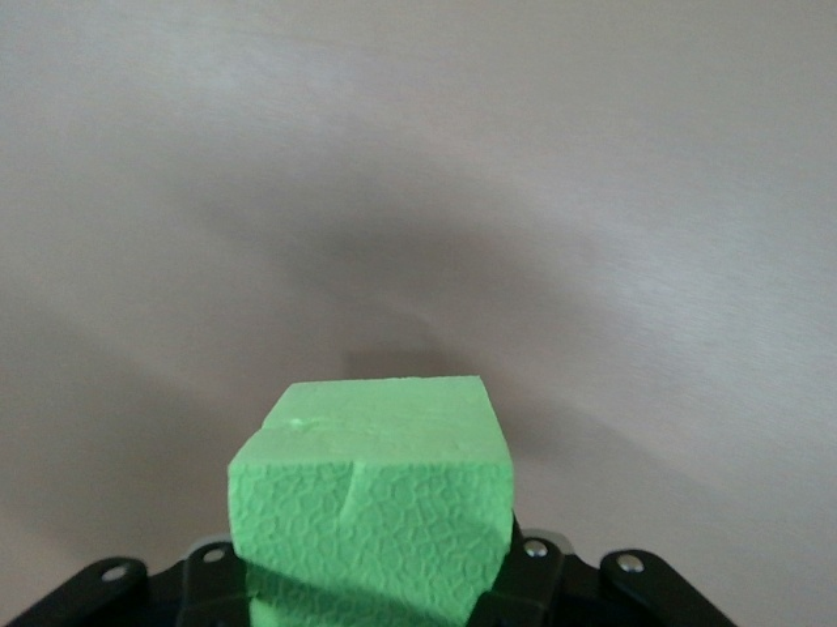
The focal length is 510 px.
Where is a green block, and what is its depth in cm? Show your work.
Position in the image: (373, 493)
Endpoints: (229, 501), (512, 501)
Apparent size = 512 - 229 = 283 px
Actual size ≈ 5.8 cm
Depth = focal length · actual size / apparent size = 510 · 5.8 / 283 = 10.5 cm
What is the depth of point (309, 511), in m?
0.103
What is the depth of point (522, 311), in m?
0.210
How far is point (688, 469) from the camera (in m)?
0.202
